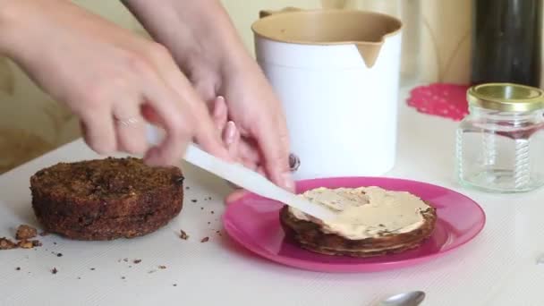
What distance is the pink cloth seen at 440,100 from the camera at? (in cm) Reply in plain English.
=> It's 157.3 cm away.
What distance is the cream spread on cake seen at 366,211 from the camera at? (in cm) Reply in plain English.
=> The cream spread on cake seen at 366,211 sits about 116.5 cm away.
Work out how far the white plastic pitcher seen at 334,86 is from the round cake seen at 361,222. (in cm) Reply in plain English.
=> It comes to 18.9 cm.
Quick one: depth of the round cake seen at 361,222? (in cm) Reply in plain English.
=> Roughly 114.1 cm from the viewpoint.
